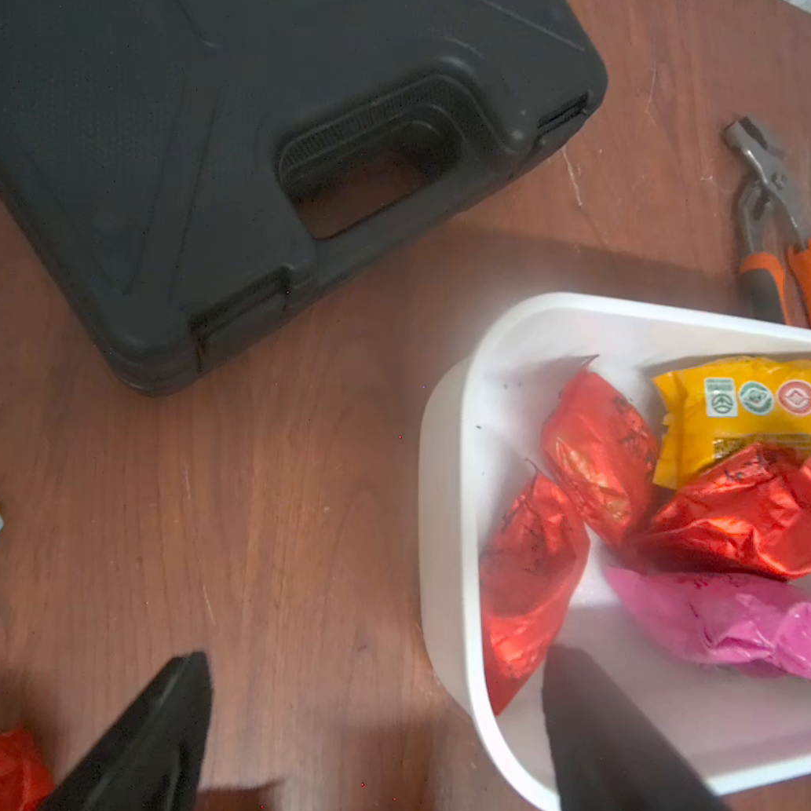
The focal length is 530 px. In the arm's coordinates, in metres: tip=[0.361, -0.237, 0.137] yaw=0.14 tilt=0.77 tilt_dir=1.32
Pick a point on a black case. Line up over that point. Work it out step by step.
Black case: pixel (169, 50)
Going straight down, the gripper lands at: (273, 578)
Offset right in the picture ≈ -0.051 m
Offset up in the picture ≈ 0.159 m
Picture right, in the arm's axes = (cos(yaw), sin(yaw)) = (cos(0.14), sin(0.14)) = (0.990, 0.140)
Picture up, in the arm's axes = (-sin(yaw), cos(yaw)) = (-0.140, 0.990)
Move = offset right × picture right + offset up × picture up = -0.051 × (0.990, 0.140) + 0.159 × (-0.140, 0.990) = (-0.073, 0.150) m
Target = tip + move = (0.361, -0.237) + (-0.073, 0.150) = (0.288, -0.087) m
Distance to move = √((-0.073)² + 0.150²) = 0.167 m
Lined up to begin with (within 0.02 m)? 0.167 ≥ 0.02, so no
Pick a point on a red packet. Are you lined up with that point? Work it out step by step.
Red packet: pixel (599, 443)
Going straight down, the gripper lands at: (273, 578)
Offset right in the picture ≈ 0.140 m
Offset up in the picture ≈ 0.052 m
Picture right, in the arm's axes = (cos(yaw), sin(yaw)) = (cos(0.14), sin(0.14)) = (0.990, 0.140)
Picture up, in the arm's axes = (-sin(yaw), cos(yaw)) = (-0.140, 0.990)
Move = offset right × picture right + offset up × picture up = 0.140 × (0.990, 0.140) + 0.052 × (-0.140, 0.990) = (0.131, 0.071) m
Target = tip + move = (0.361, -0.237) + (0.131, 0.071) = (0.492, -0.166) m
Distance to move = √(0.131² + 0.071²) = 0.149 m
Lined up (within 0.02 m)? 0.149 ≥ 0.02, so no
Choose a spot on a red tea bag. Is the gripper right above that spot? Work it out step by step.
Red tea bag: pixel (536, 550)
Going straight down, the gripper lands at: (273, 578)
Offset right in the picture ≈ 0.102 m
Offset up in the picture ≈ 0.009 m
Picture right, in the arm's axes = (cos(yaw), sin(yaw)) = (cos(0.14), sin(0.14)) = (0.990, 0.140)
Picture up, in the arm's axes = (-sin(yaw), cos(yaw)) = (-0.140, 0.990)
Move = offset right × picture right + offset up × picture up = 0.102 × (0.990, 0.140) + 0.009 × (-0.140, 0.990) = (0.100, 0.023) m
Target = tip + move = (0.361, -0.237) + (0.100, 0.023) = (0.461, -0.214) m
Distance to move = √(0.100² + 0.023²) = 0.103 m
Lined up (within 0.02 m)? 0.103 ≥ 0.02, so no
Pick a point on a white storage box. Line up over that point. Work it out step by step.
White storage box: pixel (756, 731)
Going straight down, the gripper lands at: (273, 578)
Offset right in the picture ≈ 0.181 m
Offset up in the picture ≈ -0.055 m
Picture right, in the arm's axes = (cos(yaw), sin(yaw)) = (cos(0.14), sin(0.14)) = (0.990, 0.140)
Picture up, in the arm's axes = (-sin(yaw), cos(yaw)) = (-0.140, 0.990)
Move = offset right × picture right + offset up × picture up = 0.181 × (0.990, 0.140) + (-0.055) × (-0.140, 0.990) = (0.187, -0.029) m
Target = tip + move = (0.361, -0.237) + (0.187, -0.029) = (0.548, -0.266) m
Distance to move = √(0.187² + (-0.029)²) = 0.189 m
Lined up to begin with (within 0.02 m)? 0.189 ≥ 0.02, so no
